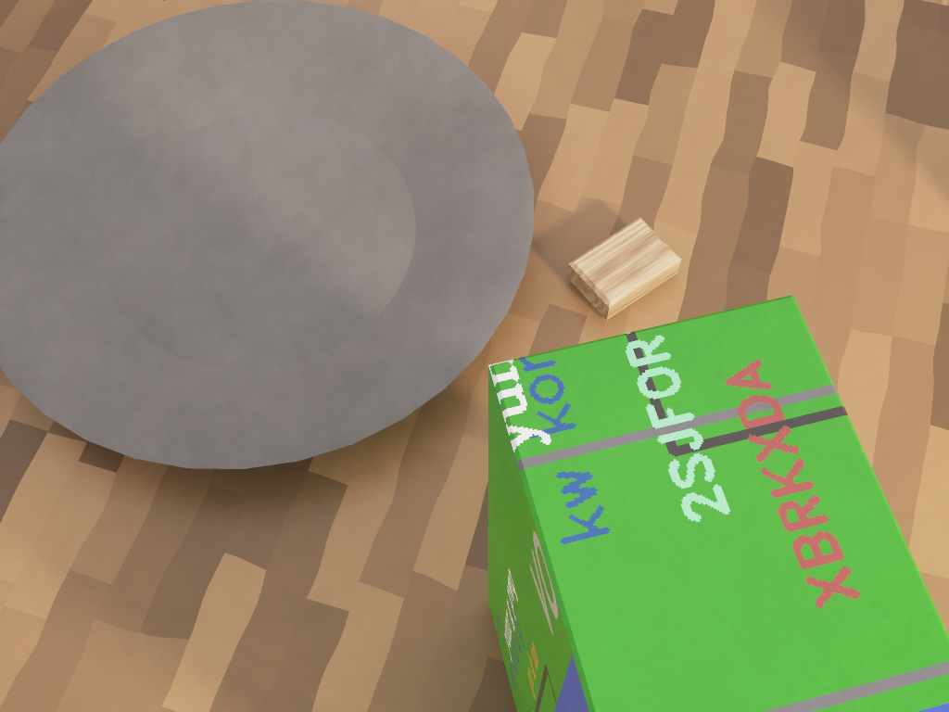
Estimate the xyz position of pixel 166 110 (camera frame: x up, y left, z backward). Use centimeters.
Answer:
(9.7, 12.2, -42.8)

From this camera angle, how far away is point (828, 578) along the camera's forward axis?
0.179m

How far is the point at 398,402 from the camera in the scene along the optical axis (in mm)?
355

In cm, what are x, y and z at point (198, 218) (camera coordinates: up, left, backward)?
(5.2, 10.4, -40.9)

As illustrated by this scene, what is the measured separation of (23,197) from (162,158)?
5.3 cm

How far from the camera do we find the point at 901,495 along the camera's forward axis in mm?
359

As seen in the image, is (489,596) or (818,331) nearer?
(489,596)

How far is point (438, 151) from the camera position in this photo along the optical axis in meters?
0.414

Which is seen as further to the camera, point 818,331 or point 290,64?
point 290,64

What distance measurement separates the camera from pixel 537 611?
210 millimetres

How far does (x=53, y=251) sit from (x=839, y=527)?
1.015 feet

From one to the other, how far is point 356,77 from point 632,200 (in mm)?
120

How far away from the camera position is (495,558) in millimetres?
280

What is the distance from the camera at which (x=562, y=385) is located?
7.71 inches

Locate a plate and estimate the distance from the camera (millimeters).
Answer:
(256, 234), 405 millimeters

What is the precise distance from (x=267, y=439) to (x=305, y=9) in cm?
18.7

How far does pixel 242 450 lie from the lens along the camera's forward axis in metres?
0.348

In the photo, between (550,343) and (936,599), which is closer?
(936,599)
